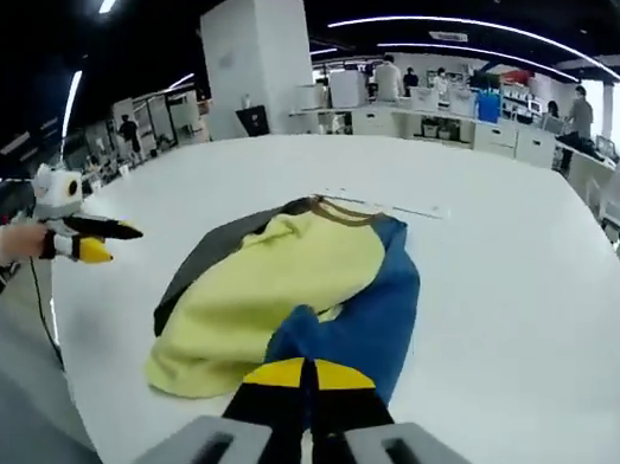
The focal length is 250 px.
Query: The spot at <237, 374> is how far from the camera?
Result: 19.1 centimeters
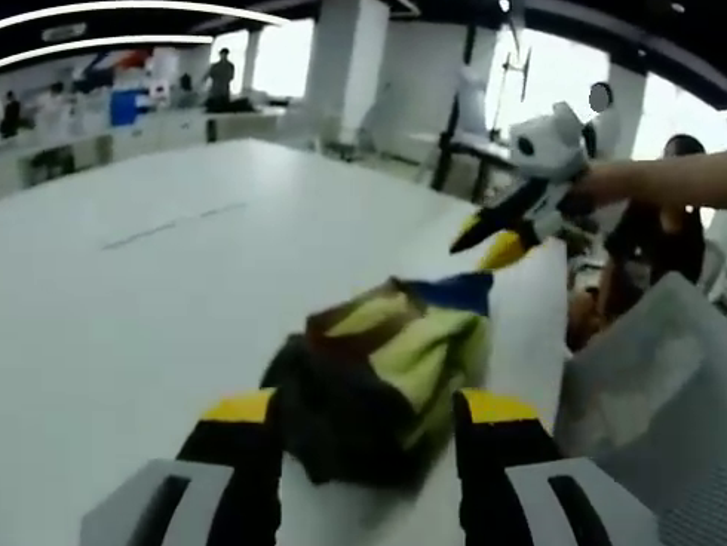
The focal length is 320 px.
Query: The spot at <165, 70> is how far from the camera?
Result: 422.6 centimeters
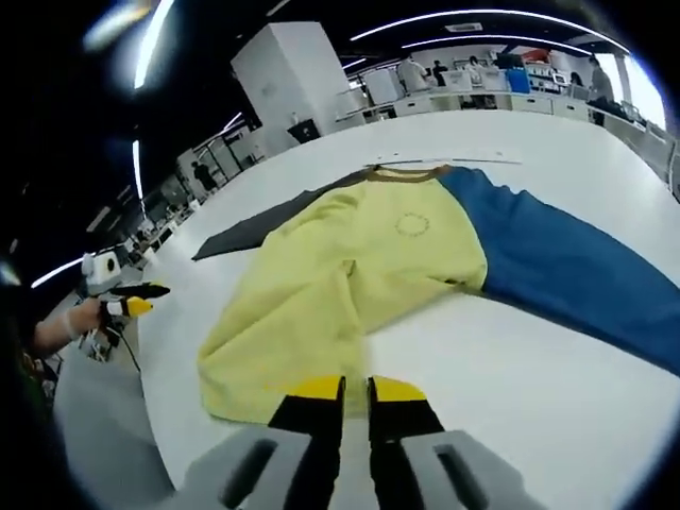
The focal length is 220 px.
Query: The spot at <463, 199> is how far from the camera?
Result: 20.8 centimeters
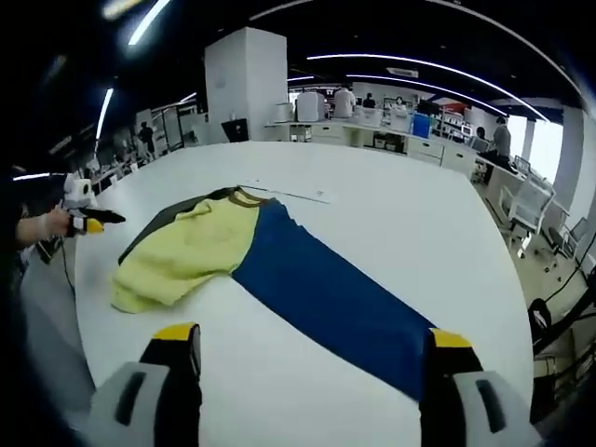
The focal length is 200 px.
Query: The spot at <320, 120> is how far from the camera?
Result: 222.5 centimeters
